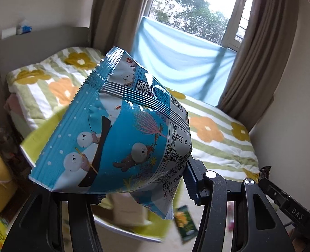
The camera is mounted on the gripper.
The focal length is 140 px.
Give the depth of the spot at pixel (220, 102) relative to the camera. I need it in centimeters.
130.3cm
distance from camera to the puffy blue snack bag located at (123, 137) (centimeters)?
6.6cm
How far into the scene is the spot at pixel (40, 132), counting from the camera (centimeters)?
22.1cm
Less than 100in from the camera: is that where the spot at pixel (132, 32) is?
yes
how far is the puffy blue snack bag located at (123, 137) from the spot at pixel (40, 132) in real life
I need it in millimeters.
275mm
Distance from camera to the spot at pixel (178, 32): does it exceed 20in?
yes
